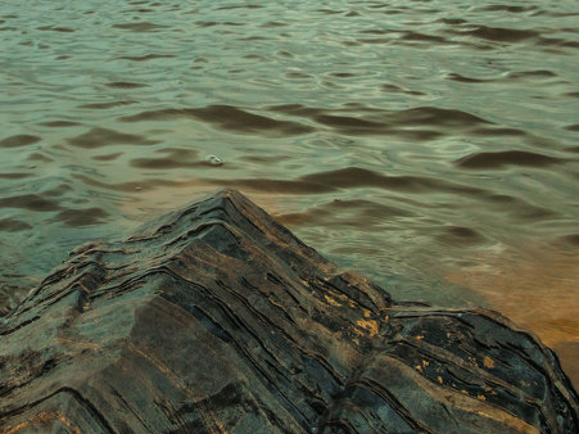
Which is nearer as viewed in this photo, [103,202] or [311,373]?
[311,373]

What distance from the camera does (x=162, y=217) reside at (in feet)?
12.9

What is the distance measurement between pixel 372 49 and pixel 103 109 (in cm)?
555

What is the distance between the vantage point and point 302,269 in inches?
142

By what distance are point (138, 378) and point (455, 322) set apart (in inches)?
56.7

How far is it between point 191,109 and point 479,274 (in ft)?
15.4

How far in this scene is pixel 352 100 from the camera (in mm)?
9335

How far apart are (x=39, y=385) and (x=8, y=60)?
1017 cm

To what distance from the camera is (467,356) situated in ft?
10.5

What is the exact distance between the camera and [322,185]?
6593 mm

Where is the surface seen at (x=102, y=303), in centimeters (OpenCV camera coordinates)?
(-80, 37, 308)

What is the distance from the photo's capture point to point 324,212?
19.7 feet

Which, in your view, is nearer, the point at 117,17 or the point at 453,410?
the point at 453,410

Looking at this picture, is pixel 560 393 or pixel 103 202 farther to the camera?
pixel 103 202

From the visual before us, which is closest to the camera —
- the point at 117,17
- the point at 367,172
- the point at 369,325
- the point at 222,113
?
the point at 369,325

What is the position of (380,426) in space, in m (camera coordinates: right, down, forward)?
(0.30, 0.75, 2.84)

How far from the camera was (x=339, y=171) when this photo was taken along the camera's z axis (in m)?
6.93

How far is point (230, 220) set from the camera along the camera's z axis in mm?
3545

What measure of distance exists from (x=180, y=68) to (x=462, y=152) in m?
5.14

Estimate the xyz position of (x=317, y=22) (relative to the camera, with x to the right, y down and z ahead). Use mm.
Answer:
(558, -4183, 15716)

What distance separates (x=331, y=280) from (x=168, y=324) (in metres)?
1.07

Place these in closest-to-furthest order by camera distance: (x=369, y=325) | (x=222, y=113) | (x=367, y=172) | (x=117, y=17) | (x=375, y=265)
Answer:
(x=369, y=325) < (x=375, y=265) < (x=367, y=172) < (x=222, y=113) < (x=117, y=17)

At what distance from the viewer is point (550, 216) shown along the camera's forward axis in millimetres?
6034
